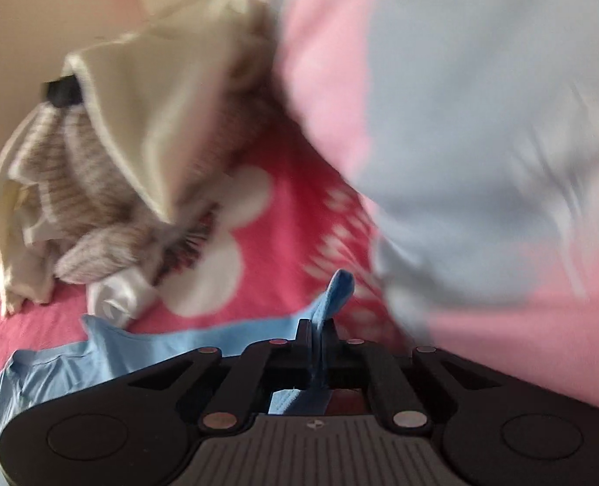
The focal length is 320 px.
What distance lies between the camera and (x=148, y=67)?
0.882ft

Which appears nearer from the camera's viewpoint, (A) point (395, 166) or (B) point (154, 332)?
(A) point (395, 166)

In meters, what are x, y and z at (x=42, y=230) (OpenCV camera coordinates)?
(-0.321, -0.017, 0.310)

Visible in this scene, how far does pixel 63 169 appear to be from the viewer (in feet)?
0.975

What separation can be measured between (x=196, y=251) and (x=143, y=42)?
0.243 meters

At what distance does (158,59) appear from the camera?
270 mm

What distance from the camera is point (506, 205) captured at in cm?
8.2

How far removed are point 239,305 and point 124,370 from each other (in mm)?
123

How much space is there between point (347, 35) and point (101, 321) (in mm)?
316

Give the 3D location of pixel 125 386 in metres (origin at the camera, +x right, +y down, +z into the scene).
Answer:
(-0.042, 0.034, 0.064)

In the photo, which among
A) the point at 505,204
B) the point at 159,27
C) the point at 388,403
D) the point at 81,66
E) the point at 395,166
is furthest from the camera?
the point at 159,27

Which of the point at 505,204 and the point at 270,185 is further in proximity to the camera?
the point at 270,185

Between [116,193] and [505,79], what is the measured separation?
354mm

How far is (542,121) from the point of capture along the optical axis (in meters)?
0.062

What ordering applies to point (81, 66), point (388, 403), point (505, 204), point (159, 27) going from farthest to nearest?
1. point (159, 27)
2. point (81, 66)
3. point (505, 204)
4. point (388, 403)

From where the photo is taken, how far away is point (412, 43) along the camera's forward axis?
0.109 metres

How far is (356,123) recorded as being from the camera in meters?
0.173

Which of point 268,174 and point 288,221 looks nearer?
point 288,221

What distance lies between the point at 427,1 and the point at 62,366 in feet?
1.418

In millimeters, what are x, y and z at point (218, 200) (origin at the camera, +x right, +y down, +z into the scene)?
(-95, -49, 368)

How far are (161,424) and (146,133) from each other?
0.917ft

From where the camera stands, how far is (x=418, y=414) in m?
0.058

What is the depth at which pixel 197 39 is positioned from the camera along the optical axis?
0.273m
